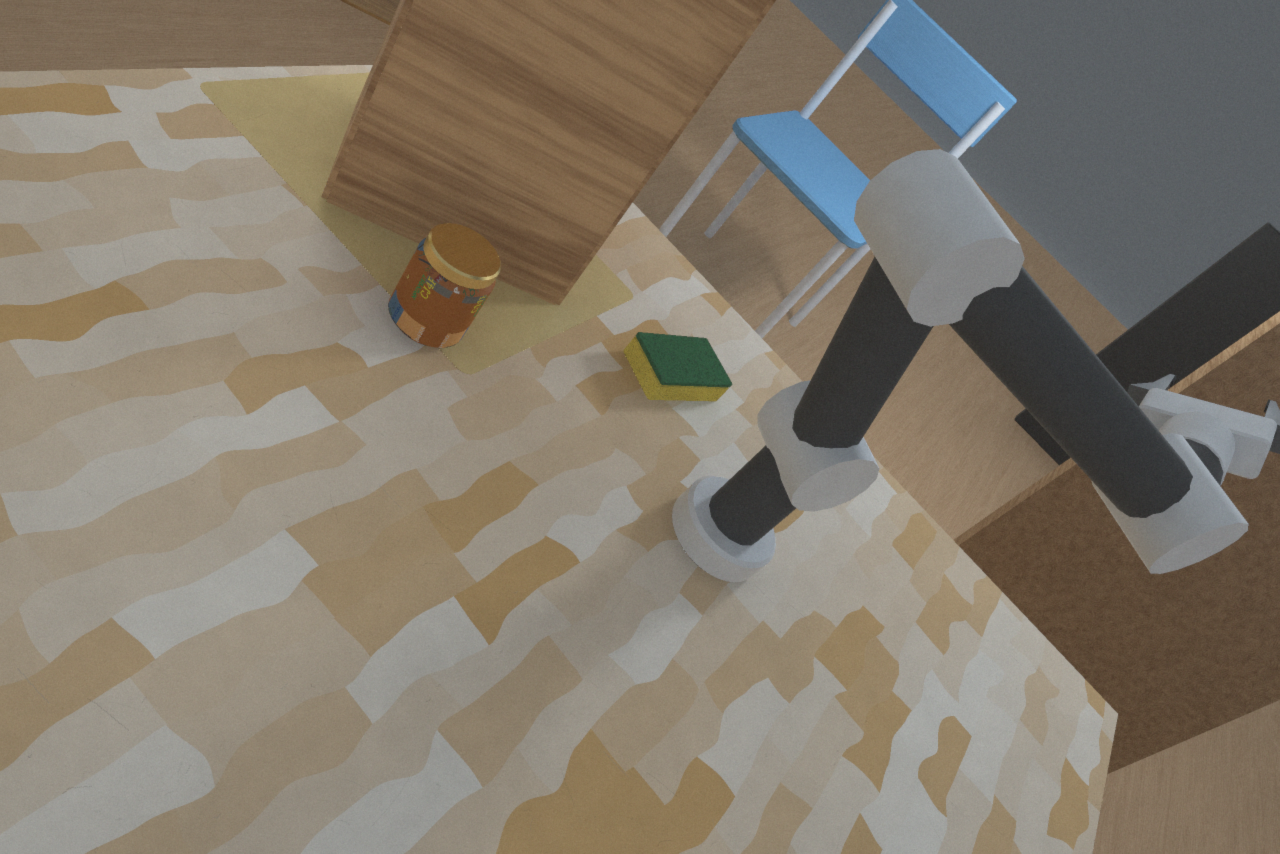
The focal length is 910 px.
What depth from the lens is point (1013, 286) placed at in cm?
61.3

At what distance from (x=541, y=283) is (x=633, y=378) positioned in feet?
0.468

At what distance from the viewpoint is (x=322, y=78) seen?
101.7 cm

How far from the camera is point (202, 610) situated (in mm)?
582

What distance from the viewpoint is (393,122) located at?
834 millimetres

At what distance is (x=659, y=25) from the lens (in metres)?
0.778

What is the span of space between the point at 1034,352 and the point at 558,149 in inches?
18.46

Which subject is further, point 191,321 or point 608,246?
point 608,246

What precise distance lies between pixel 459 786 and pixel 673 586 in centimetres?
28.8

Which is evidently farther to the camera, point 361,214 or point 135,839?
point 361,214

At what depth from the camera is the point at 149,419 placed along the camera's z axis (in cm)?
64.4

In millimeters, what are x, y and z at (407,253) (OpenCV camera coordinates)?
(-234, -175, 911)

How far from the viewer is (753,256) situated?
2885mm

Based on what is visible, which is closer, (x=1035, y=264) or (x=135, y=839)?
(x=135, y=839)

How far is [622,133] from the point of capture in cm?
84.9

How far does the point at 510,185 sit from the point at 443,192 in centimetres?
6.7

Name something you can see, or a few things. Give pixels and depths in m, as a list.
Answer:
- jar [444, 285]: 0.789 m

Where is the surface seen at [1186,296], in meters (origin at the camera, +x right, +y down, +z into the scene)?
(1.708, -0.408, 2.830)
